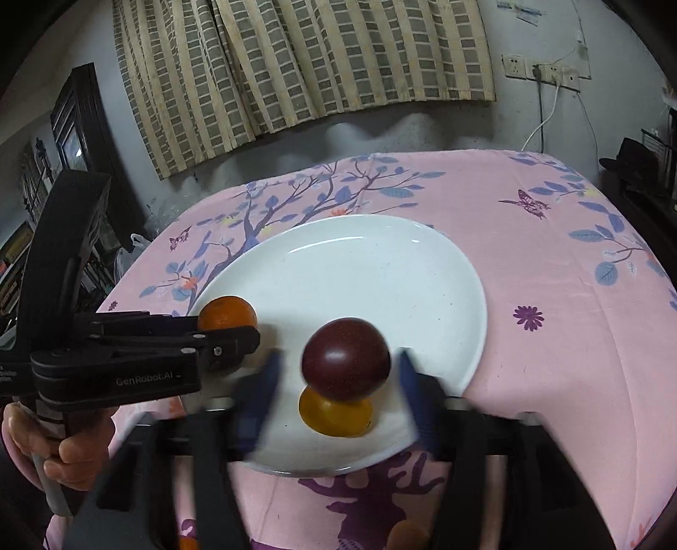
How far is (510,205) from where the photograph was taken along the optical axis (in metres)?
0.272

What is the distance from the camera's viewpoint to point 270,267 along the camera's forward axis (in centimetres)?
28.0

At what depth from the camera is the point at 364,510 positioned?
108 mm

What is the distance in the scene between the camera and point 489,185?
316 millimetres

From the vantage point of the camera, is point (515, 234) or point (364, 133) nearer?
point (515, 234)

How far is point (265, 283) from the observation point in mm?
270

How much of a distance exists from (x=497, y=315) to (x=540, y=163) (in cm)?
38.2

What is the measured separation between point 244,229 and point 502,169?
17.22 inches

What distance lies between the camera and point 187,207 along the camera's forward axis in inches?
45.44

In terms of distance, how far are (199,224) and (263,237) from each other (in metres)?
0.229

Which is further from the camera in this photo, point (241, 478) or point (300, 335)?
point (300, 335)

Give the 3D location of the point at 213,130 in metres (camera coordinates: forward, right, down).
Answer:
(0.724, -0.452, -0.565)

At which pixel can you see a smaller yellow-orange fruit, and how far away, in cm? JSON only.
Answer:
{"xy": [337, 415], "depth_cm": 12.5}

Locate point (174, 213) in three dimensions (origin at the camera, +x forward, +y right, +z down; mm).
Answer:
(1006, -773, -351)

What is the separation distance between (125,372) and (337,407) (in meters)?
0.103

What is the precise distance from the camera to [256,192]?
0.499 meters

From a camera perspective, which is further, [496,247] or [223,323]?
[496,247]

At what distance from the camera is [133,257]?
964 millimetres

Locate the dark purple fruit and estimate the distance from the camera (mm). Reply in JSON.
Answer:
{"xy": [346, 360], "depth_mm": 113}
